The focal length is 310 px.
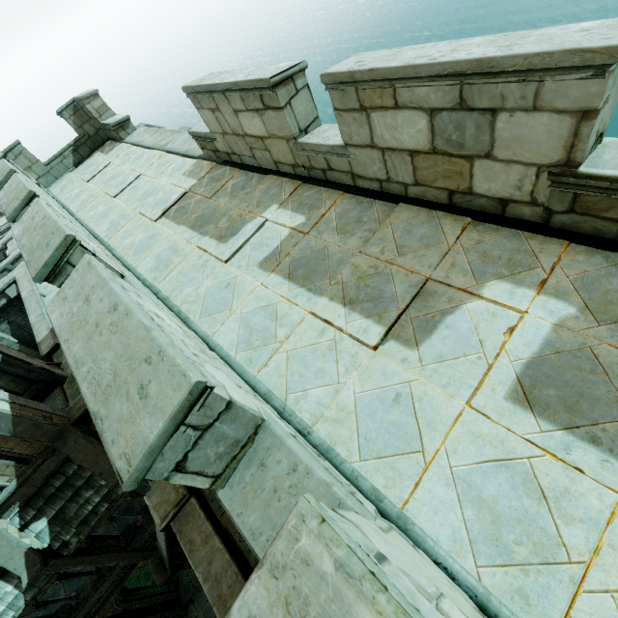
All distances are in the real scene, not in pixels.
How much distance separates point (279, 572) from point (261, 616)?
0.45 feet

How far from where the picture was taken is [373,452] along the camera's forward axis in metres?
2.35

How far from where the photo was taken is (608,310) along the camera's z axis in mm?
2312

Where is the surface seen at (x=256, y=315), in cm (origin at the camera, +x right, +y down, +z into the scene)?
(-61, 7, 359)

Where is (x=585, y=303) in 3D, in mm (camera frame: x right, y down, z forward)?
(2146, -41, 2396)

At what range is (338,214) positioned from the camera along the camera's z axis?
4.07 metres

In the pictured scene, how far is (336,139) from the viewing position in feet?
13.0

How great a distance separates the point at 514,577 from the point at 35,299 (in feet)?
69.9

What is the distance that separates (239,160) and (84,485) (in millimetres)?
11335

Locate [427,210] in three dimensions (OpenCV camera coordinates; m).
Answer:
(1.33, -1.10, 3.48)

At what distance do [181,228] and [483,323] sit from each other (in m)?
4.94

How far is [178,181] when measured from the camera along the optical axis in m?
6.60

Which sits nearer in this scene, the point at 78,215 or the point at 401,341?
the point at 401,341

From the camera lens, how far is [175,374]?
1648mm

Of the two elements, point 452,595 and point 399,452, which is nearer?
point 452,595

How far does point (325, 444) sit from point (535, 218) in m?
2.76

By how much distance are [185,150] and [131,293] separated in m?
6.08

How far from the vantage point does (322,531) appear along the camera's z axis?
101cm

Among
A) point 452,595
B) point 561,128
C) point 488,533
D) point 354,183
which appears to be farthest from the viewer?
point 354,183

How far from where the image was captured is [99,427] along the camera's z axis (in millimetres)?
1785

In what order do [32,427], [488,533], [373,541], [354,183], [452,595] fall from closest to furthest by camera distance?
1. [373,541]
2. [452,595]
3. [488,533]
4. [354,183]
5. [32,427]

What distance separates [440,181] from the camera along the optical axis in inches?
126

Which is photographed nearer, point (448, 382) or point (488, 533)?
point (488, 533)
